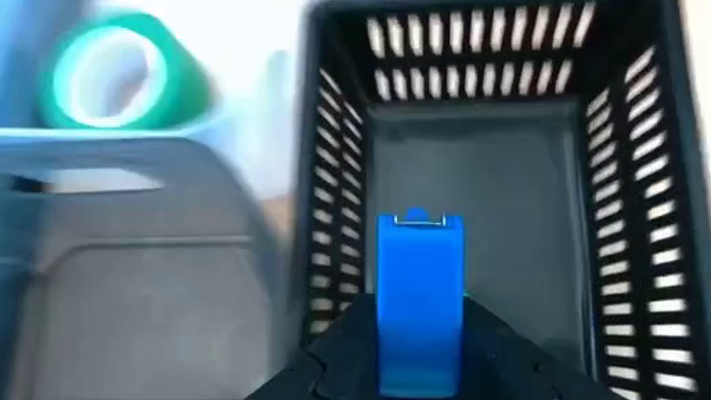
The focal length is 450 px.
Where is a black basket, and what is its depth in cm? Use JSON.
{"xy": [497, 101], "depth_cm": 18.0}
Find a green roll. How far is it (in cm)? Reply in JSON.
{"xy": [125, 79], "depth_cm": 18.2}
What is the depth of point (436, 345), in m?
0.091
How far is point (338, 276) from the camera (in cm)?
15.0
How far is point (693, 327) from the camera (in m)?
0.114
